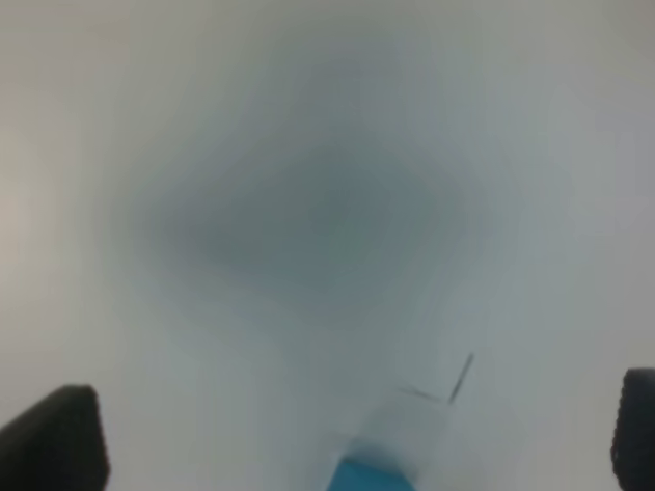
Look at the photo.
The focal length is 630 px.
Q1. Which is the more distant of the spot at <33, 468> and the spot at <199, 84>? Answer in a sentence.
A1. The spot at <199, 84> is farther.

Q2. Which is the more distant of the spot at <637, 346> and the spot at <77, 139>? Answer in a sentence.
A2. The spot at <637, 346> is farther.

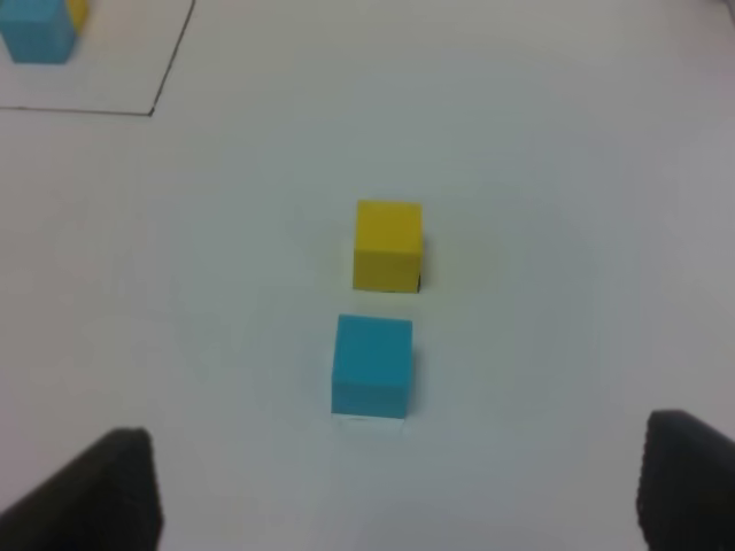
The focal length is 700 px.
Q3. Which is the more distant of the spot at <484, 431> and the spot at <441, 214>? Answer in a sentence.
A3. The spot at <441, 214> is farther.

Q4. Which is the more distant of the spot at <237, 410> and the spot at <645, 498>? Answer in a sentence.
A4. The spot at <237, 410> is farther.

